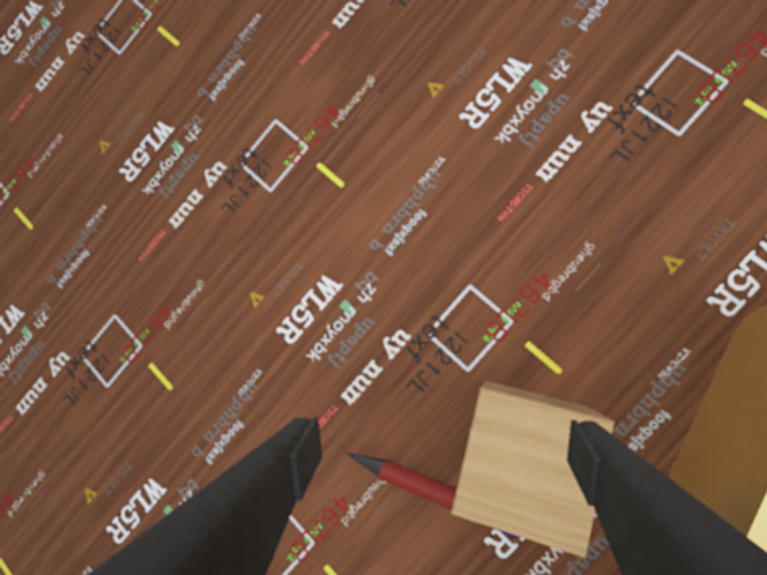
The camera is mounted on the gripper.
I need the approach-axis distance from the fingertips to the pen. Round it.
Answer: The gripper's remaining advance to be level with the pen is 6cm.
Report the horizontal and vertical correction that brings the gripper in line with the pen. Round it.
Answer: The planar move that aligns the end effector with the pen is 2cm left and 6cm down.
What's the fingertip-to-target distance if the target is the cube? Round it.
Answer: Measured at the fingertips, my distance to the cube is 5cm.
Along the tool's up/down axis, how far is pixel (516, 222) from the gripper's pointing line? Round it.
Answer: To line the gripper up with pixel (516, 222) in its own frame, it must move 6cm up.
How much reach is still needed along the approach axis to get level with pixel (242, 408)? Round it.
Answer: Only counting the approach direction, pixel (242, 408) is forward of the fingertip plane by 10cm.
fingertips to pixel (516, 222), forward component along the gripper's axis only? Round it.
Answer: In the pointing direction, the distance still to close between the jaws and pixel (516, 222) is 11cm.
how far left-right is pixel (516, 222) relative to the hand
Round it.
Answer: The lateral shift required before the jaws line up with pixel (516, 222) is 4cm right.
